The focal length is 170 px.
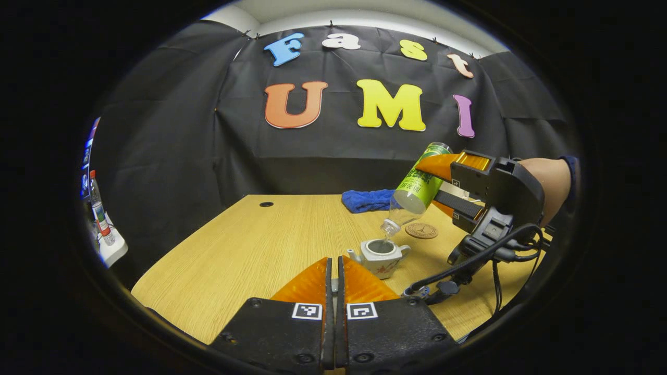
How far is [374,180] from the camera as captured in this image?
69.8 centimetres

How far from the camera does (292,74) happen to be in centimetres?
61.9

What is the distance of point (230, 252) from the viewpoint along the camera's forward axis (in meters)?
0.259

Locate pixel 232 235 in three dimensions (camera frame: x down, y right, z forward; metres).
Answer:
(0.119, -0.237, 0.331)

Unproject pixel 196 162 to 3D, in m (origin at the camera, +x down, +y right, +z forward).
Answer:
(-0.144, -0.603, 0.544)

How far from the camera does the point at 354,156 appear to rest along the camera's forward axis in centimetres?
67.5

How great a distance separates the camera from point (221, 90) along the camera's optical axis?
57.2 centimetres

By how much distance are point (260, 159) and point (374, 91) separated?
2.067 ft

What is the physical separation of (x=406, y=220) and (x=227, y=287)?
0.284 m

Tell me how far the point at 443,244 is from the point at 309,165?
580 millimetres

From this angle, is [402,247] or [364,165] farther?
[364,165]

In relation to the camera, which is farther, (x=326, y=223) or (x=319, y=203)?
(x=319, y=203)

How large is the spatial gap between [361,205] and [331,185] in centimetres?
22.6

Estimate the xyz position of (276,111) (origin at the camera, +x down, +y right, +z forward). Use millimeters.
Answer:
(-410, -255, 646)

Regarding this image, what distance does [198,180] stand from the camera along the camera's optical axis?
56.7cm

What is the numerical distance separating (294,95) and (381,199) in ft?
2.094

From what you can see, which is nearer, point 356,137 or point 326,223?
point 326,223

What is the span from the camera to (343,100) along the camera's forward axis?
638 millimetres

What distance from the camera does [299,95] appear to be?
0.638m

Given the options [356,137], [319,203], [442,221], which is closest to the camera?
[442,221]

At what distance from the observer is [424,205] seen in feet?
0.677

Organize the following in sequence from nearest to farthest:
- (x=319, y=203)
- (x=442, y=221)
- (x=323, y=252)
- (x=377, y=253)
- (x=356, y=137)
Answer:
(x=377, y=253)
(x=323, y=252)
(x=442, y=221)
(x=319, y=203)
(x=356, y=137)

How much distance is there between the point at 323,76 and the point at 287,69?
0.206 metres
